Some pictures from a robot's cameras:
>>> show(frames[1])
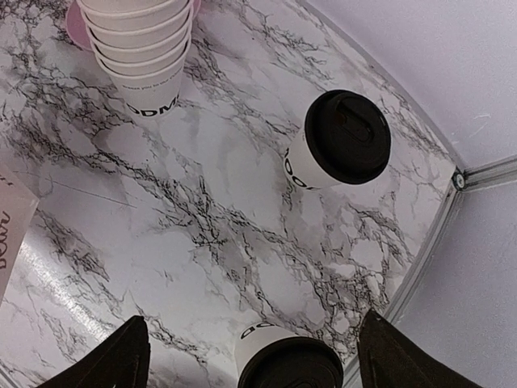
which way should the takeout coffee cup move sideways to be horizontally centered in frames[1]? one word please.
right
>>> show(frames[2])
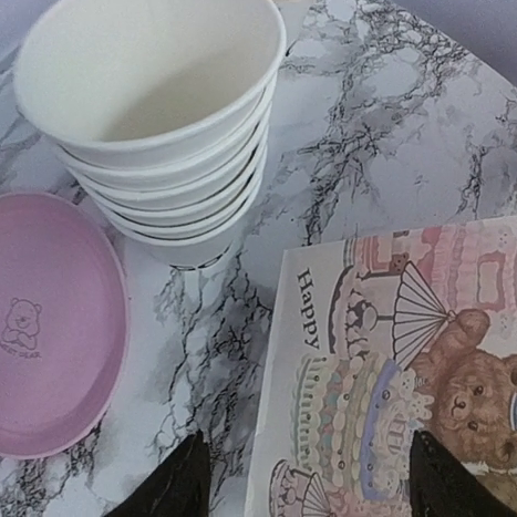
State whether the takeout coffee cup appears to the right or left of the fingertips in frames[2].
left
